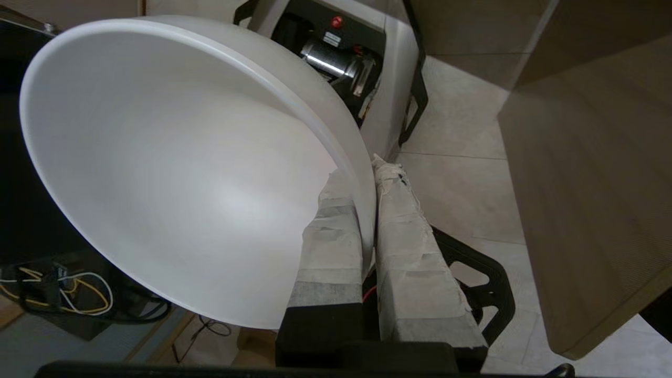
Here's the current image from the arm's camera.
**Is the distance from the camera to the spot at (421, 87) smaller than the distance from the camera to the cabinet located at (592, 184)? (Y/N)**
N

